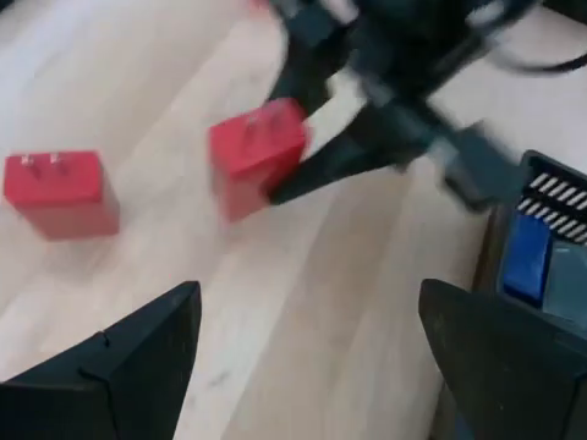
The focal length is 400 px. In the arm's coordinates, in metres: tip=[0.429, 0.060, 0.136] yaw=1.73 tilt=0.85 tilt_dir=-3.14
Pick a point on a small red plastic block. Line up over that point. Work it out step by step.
Small red plastic block: at (58, 191)
Going straight down, the gripper lands at: (248, 367)
Offset right in the picture ≈ -0.107 m
Offset up in the picture ≈ 0.073 m
Picture right, in the arm's axes = (cos(yaw), sin(yaw)) = (cos(1.73), sin(1.73)) = (-0.159, 0.987)
Picture up, in the arm's axes = (-sin(yaw), cos(yaw)) = (-0.987, -0.159)
Move = offset right × picture right + offset up × picture up = -0.107 × (-0.159, 0.987) + 0.073 × (-0.987, -0.159) = (-0.055, -0.117) m
Goal = tip + move = (0.429, 0.060) + (-0.055, -0.117) = (0.374, -0.057) m
Distance to move = √((-0.055)² + (-0.117)²) = 0.129 m
Lined up before moving (within 0.02 m)? 0.129 ≥ 0.02, so no
